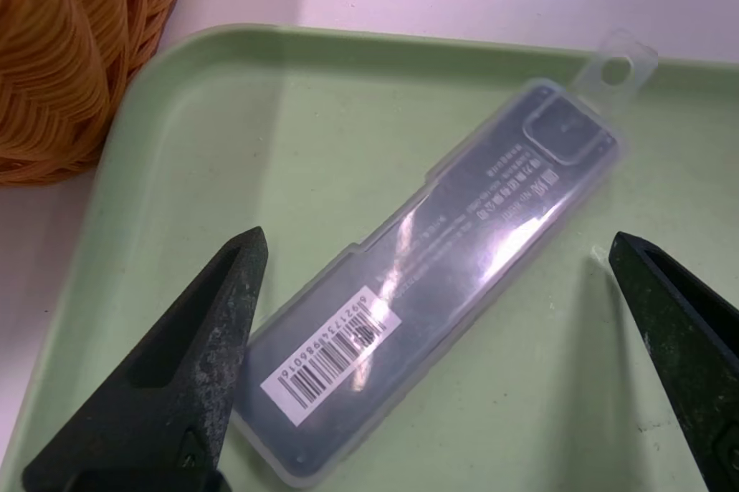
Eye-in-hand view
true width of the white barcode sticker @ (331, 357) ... 0.013 m.
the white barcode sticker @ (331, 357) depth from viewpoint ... 0.110 m.
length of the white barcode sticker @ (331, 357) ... 0.034 m.
